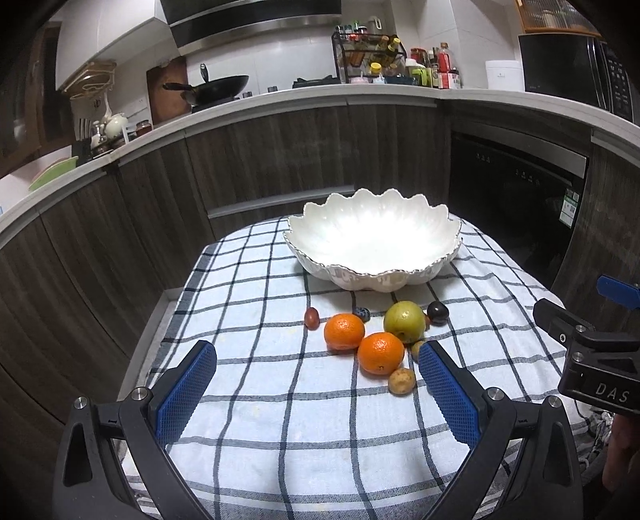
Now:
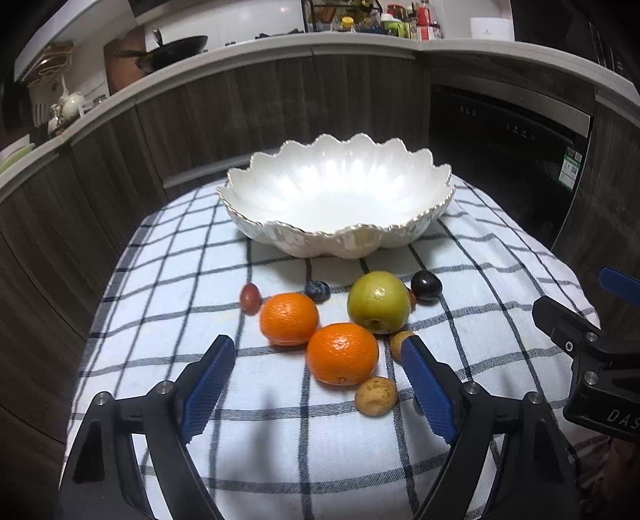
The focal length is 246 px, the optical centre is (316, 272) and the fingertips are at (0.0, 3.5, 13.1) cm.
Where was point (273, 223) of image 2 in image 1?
[336, 266]
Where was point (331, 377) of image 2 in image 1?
[373, 366]
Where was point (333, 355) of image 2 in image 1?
[376, 350]
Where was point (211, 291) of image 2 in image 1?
[277, 312]
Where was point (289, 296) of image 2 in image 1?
[346, 315]
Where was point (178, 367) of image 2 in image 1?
[254, 366]
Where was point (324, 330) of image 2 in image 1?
[370, 336]
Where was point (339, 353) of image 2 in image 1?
[380, 349]
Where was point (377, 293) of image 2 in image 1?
[403, 314]
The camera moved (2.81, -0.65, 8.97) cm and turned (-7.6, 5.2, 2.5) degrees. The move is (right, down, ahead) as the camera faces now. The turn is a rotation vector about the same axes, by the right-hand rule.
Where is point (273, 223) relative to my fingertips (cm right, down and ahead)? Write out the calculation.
Same point in image 1: (336, 266)
Lens distortion: small
With the camera's turn undone = (336, 266) rotated by (7.6, -5.2, -2.5) degrees = (313, 233)
Disparity in x = 313 − 273 = 40 px
Pixels from centre = 313 − 316 = -3 px
Depth = (focal length × move right − pixels from centre × move ahead) ÷ disparity = (246 × 2.81 − (-3) × 8.97) ÷ 40 = (691.26 − (-26.91)) ÷ 40 = 718.17 ÷ 40 = 18.0 cm
Right of the camera = (x − centre x) × depth ÷ focal length = (273 − 316) × 18.0 ÷ 246 = -3.1 cm
Down from the camera = (y − centre y) × depth ÷ focal length = (223 − 272) × 18.0 ÷ 246 = -3.6 cm
Offset = (right, down, depth) − fingertips = (-3.1, -3.6, 18.0) − (0.0, 3.5, 13.1) = (-3.1, -7.1, 4.9) cm
Between the fingers? no
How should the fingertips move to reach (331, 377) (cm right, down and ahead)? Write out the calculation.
Same point in image 1: (373, 366)
Lens distortion: small
With the camera's turn undone = (373, 366) rotated by (7.6, -5.2, -2.5) degrees = (351, 327)
Disparity in y = 327 − 377 = -50 px
Pixels from centre = 327 − 272 = 55 px
Depth = (focal length × move down − pixels from centre × move ahead) ÷ disparity = (246 × (-0.65) − 55 × 8.97) ÷ (-50) = (-159.9 − 493.35) ÷ (-50) = -653.25 ÷ (-50) = 13.1 cm
Right of the camera ≈ 0.8 cm
Down from the camera ≈ 5.9 cm
Offset = (right, down, depth) − fingertips = (0.8, 5.9, 13.1) − (0.0, 3.5, 13.1) = (0.8, 2.4, 0.0) cm
Between the fingers? no
